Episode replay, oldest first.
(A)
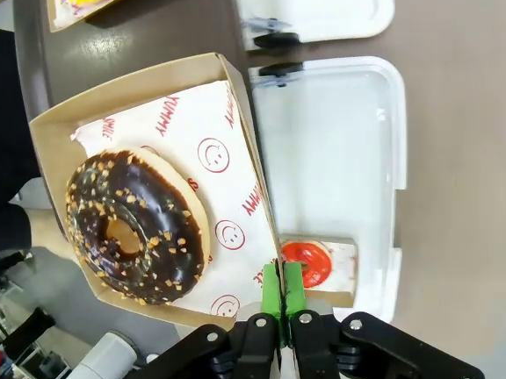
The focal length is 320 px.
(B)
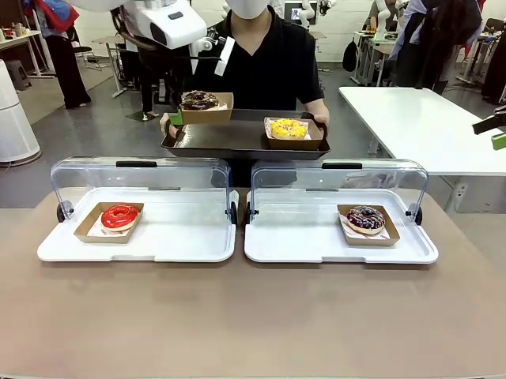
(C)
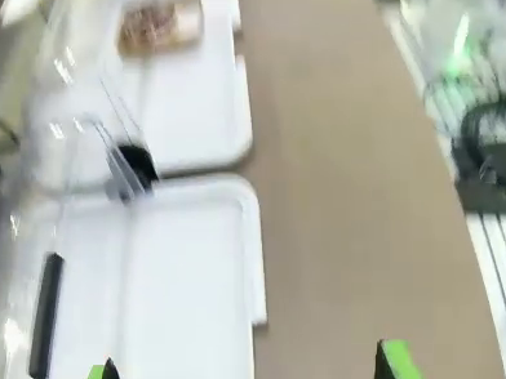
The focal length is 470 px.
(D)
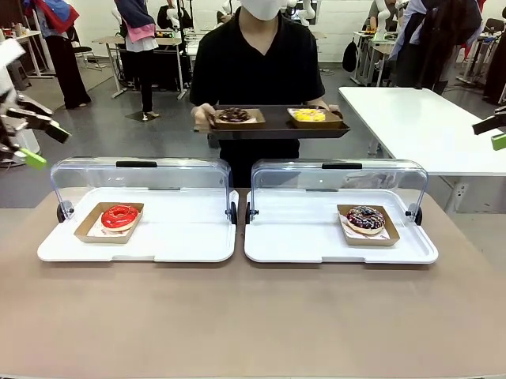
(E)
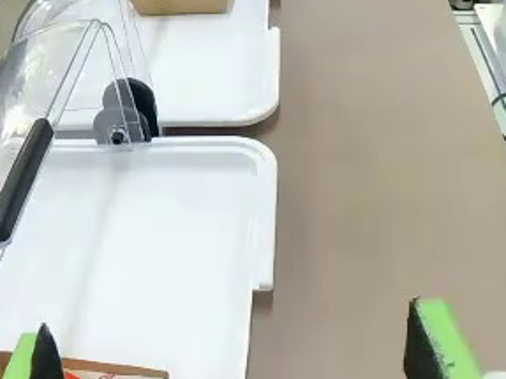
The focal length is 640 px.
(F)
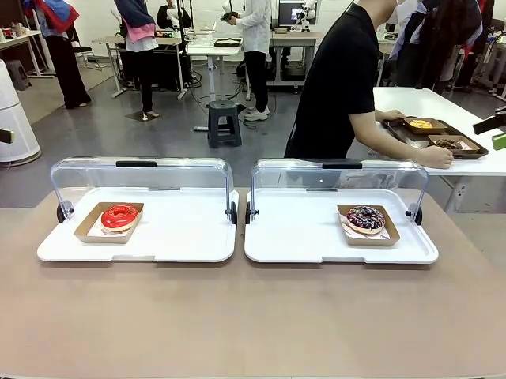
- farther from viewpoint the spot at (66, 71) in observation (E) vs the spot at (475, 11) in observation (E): The spot at (475, 11) in observation (E)
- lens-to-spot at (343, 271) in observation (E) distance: 0.5 m
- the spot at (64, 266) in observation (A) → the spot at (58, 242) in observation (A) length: 2.6 m
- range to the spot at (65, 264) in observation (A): 2.5 m
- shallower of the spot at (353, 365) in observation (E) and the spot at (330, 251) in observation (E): The spot at (353, 365) in observation (E)
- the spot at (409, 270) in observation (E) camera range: 0.5 m
